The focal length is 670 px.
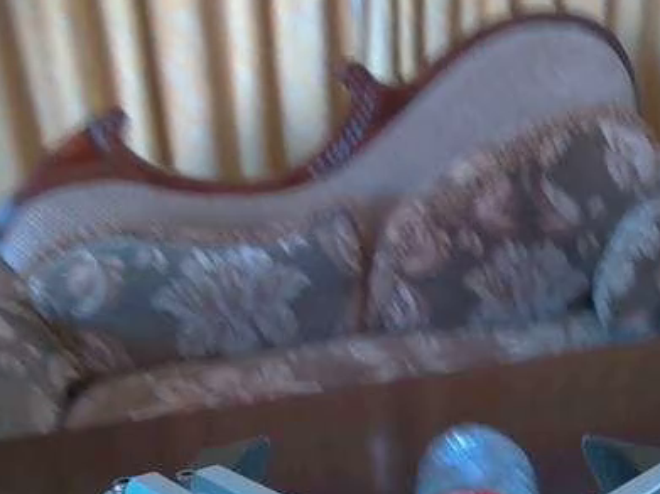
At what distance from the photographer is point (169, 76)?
2065 mm

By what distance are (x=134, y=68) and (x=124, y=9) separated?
0.525 feet

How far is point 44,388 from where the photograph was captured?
4.082 ft

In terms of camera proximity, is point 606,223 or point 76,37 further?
point 76,37

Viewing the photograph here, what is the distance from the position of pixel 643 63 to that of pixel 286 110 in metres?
1.320

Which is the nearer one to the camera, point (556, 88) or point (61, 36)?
point (556, 88)

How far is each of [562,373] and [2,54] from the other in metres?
1.939

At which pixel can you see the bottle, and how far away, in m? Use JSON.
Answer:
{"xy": [473, 471], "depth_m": 0.354}

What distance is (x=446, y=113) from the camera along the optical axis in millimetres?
1668

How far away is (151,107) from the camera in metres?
2.084

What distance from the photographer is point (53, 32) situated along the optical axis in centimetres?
197.4

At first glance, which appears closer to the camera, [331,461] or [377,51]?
[331,461]

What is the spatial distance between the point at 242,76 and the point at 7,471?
178.8cm

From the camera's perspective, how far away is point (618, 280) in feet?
4.453

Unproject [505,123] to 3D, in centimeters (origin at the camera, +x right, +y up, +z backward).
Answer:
(43.2, 30.2, -162.5)

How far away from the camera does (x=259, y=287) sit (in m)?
1.434

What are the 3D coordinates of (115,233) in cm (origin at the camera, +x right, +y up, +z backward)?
(-43.8, 2.5, -142.1)

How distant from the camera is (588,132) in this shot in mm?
1500
